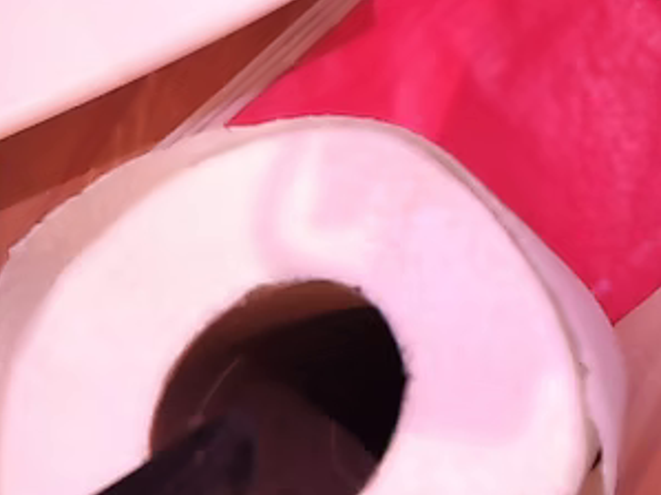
Query: Depth check: which is nearer the camera, the surface at (354,303) or the roll located at (284,405)?
Result: The surface at (354,303)
Query: How much distance separates the camera from the surface at (330,85)?
Result: Approximately 38.7 cm
Query: What distance separates the surface at (465,334) from the camera?
Result: Approximately 15.1 cm
Query: Check whether the distance from the camera to the surface at (520,241) exceeds 8.3 cm.
Result: Yes
